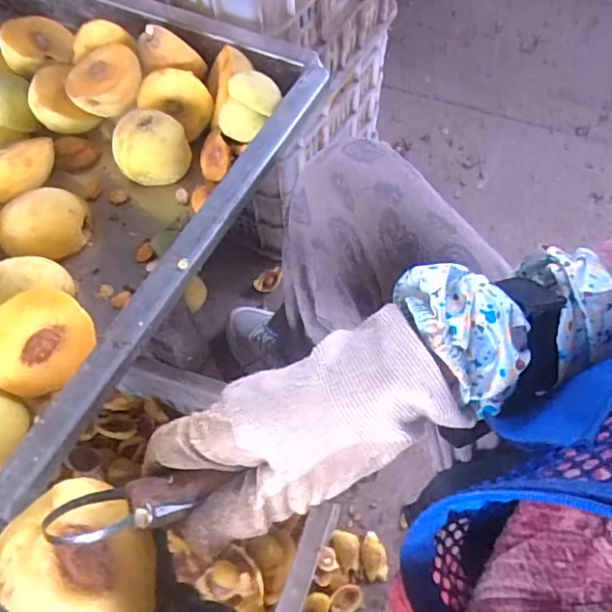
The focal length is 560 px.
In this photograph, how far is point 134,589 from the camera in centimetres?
26.4

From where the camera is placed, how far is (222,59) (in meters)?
0.500

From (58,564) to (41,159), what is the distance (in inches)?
12.94

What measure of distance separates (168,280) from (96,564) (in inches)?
7.10

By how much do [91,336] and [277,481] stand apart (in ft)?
0.710

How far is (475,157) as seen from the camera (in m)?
1.026

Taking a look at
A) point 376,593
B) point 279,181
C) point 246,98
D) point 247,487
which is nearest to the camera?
point 247,487

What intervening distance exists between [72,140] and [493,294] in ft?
1.334

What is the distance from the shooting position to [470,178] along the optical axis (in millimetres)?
1006

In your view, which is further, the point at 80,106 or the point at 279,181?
the point at 279,181

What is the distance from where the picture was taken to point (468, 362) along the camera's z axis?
10.08 inches

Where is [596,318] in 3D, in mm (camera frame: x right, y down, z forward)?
(140, 6, 266)

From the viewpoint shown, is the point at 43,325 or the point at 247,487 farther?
the point at 43,325

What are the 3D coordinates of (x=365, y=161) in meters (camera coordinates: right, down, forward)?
(0.043, -0.103, 0.391)

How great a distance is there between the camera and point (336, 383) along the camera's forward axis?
0.834ft

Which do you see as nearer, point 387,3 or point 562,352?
point 562,352

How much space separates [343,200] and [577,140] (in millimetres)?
861

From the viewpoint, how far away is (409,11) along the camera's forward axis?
124.9 centimetres

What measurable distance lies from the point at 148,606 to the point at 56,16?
0.587 metres

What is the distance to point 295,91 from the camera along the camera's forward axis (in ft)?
1.537

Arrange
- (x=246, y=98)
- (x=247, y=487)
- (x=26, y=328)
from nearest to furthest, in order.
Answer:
(x=247, y=487) < (x=26, y=328) < (x=246, y=98)

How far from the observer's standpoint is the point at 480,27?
1.307 meters

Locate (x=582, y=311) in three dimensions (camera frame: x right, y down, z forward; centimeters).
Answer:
(13.3, 0.3, 26.6)
